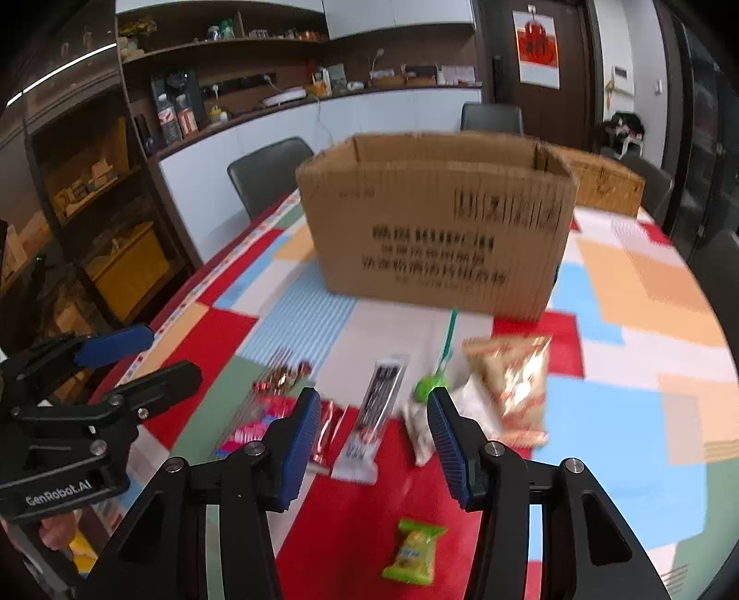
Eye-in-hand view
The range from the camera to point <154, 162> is 64.9 centimeters.
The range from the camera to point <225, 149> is 88.4 centimeters.
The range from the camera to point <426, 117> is 159.2 centimeters.
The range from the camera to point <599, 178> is 37.4 centimeters.
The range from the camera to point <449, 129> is 159.4 centimeters.
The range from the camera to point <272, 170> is 83.5 centimeters.
